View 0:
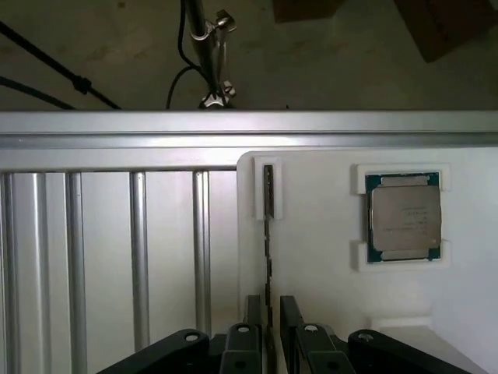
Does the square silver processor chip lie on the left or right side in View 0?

right

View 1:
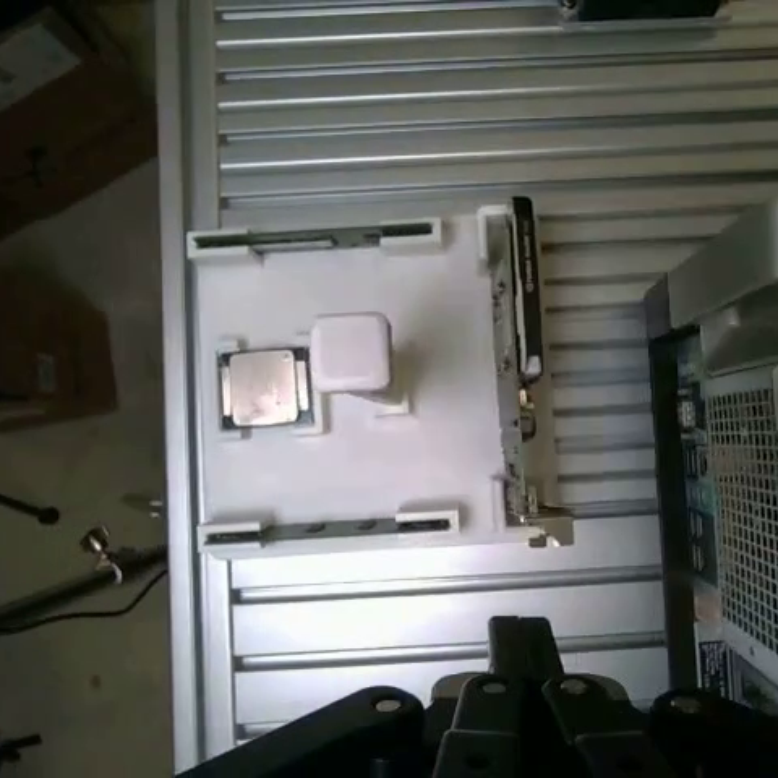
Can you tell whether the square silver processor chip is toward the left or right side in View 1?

left

